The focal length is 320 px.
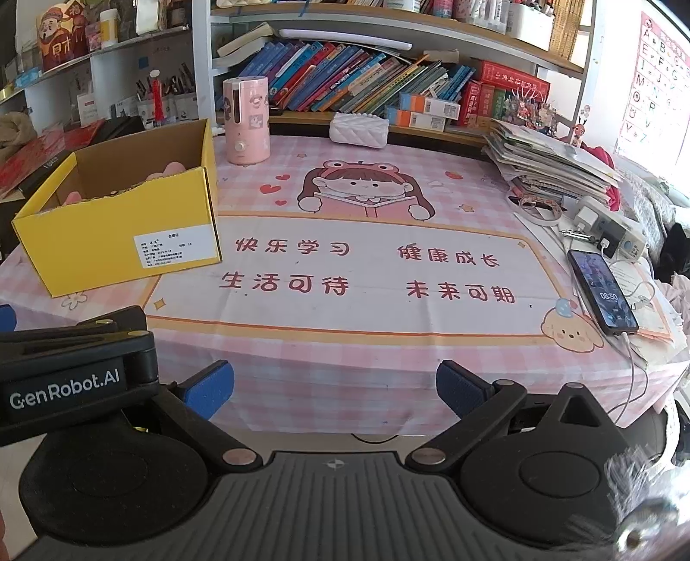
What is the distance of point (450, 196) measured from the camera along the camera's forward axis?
20.16 inches

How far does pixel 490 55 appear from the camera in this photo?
694 mm

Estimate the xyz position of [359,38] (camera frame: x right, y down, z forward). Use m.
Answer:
(0.060, -0.570, 0.576)

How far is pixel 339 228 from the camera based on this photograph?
0.41m

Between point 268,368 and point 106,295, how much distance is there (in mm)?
211

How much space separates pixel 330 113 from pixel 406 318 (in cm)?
63.5

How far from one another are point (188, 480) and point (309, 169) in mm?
554

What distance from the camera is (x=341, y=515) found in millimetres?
41

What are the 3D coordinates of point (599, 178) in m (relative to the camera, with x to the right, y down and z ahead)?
(0.537, -0.218, 0.456)

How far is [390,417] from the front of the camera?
0.30 m

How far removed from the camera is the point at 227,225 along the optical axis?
1.322 feet

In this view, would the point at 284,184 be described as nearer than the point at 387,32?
Yes

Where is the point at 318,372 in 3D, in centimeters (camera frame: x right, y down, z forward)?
(-1.4, 7.3, 27.0)

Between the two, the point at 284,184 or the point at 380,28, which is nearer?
the point at 284,184

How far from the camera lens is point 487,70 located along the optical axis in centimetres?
61.6

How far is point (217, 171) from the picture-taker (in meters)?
0.53

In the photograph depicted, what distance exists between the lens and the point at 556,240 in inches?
17.33

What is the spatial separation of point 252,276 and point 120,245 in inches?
5.97

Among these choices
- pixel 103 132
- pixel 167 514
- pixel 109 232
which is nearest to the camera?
pixel 167 514

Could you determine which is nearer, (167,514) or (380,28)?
(167,514)

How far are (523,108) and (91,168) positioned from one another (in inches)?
36.15

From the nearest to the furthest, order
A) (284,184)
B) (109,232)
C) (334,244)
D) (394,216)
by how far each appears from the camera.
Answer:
1. (109,232)
2. (334,244)
3. (394,216)
4. (284,184)

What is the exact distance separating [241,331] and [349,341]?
9.9 cm
